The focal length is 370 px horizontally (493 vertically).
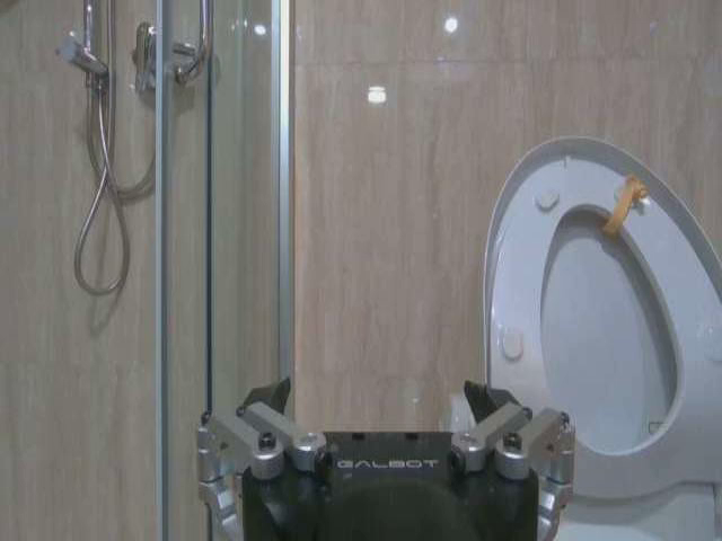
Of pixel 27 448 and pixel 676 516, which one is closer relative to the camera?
pixel 676 516

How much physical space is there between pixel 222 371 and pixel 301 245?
1.270 feet

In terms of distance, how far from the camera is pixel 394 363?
89.3cm

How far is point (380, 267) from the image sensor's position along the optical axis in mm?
913

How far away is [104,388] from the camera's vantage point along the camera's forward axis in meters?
0.96

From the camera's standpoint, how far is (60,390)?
3.169ft

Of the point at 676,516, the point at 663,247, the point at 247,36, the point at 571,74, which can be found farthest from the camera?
the point at 571,74

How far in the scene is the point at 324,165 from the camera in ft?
3.07

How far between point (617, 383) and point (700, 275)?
0.572ft

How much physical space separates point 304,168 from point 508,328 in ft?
1.94

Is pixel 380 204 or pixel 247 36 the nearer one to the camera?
pixel 247 36

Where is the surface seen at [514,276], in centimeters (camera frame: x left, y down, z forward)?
(-24.7, 0.5, 59.5)

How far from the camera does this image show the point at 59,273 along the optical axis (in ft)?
3.21

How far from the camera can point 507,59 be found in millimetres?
902

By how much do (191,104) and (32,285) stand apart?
81.1 cm

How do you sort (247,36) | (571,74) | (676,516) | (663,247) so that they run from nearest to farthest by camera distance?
(676,516)
(663,247)
(247,36)
(571,74)

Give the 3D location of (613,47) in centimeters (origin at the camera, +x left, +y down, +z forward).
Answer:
(-60.6, -40.8, 88.0)

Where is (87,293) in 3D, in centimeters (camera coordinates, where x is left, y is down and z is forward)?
(73.3, 4.2, 97.1)

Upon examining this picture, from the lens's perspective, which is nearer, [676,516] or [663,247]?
[676,516]

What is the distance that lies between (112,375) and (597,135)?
130.4 cm

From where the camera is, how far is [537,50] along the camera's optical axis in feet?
2.94

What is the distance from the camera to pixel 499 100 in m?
0.90

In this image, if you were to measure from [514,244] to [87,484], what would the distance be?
1.12m
